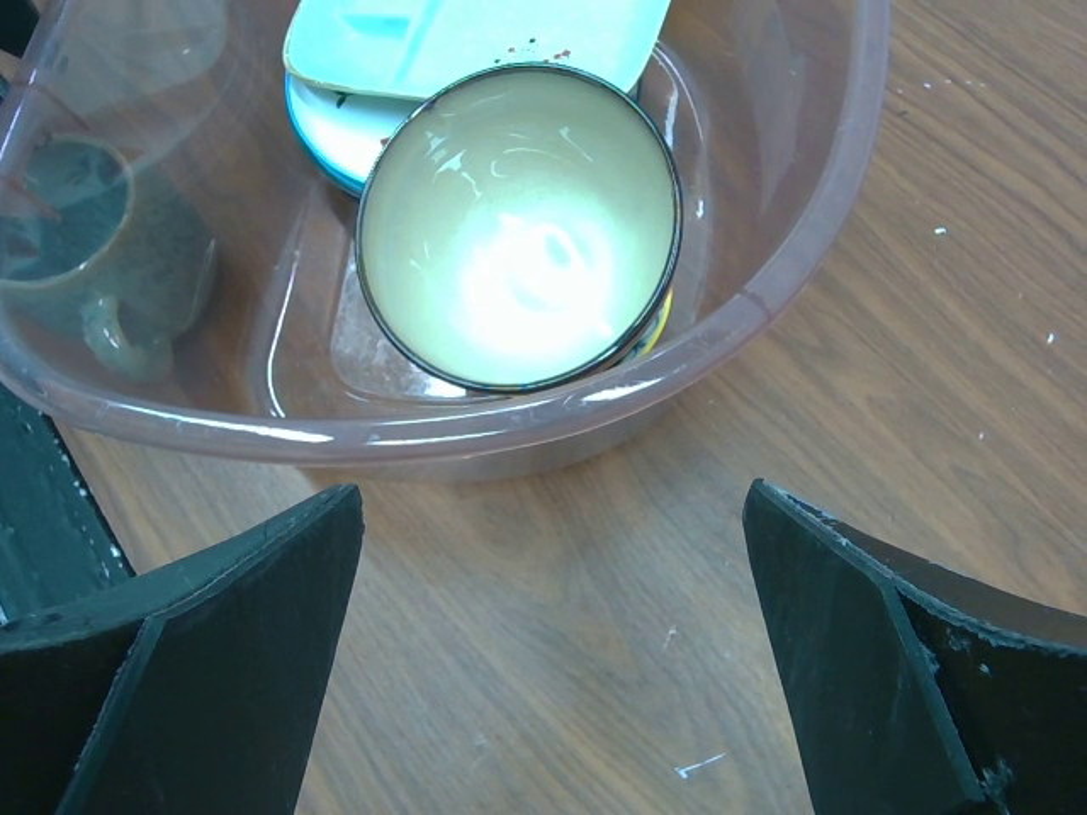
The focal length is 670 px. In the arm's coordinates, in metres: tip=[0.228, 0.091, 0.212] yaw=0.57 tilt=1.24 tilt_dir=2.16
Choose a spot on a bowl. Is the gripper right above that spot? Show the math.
Bowl: at (522, 211)
Where the gripper would land: (575, 593)
Offset right in the picture ~ -0.019 m
Offset up in the picture ~ 0.152 m
Picture right, in the arm's axes = (cos(yaw), sin(yaw)) = (cos(0.57), sin(0.57)) = (0.842, 0.540)
Picture up, in the arm's axes = (-sin(yaw), cos(yaw)) = (-0.540, 0.842)
Move = offset right * picture right + offset up * picture up = -0.019 * (0.842, 0.540) + 0.152 * (-0.540, 0.842) = (-0.098, 0.118) m
Target = tip + move = (0.228, 0.091) + (-0.098, 0.118) = (0.130, 0.209) m
Length of the move = sqrt((-0.098)**2 + 0.118**2) = 0.153 m
Lined up (within 0.02 m)? 0.153 >= 0.02, so no
